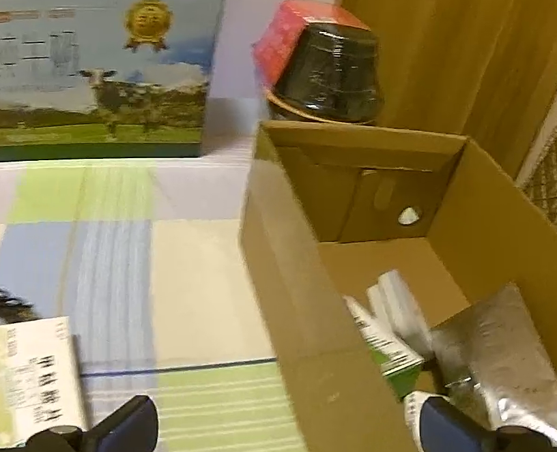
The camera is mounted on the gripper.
Determine whether the spot at [308, 82] is positioned at a distance of less than 0.3 m from the camera.
no
Does the spot at [425, 245] sit beyond the 0.3 m mark from the camera?
yes
Estimate the camera's range to the spot at [476, 153]. I need it in m.
0.452 m
How far does the camera sit from the spot at [327, 100], in m?
0.518 m
Give me the range from the camera to the spot at [496, 41]. I need it in m.
0.776 m
The spot at [45, 383] is how far from the camera, in m?
0.295 m
Checking: how far is the spot at [75, 382] from my camera right now, in m?
0.302 m
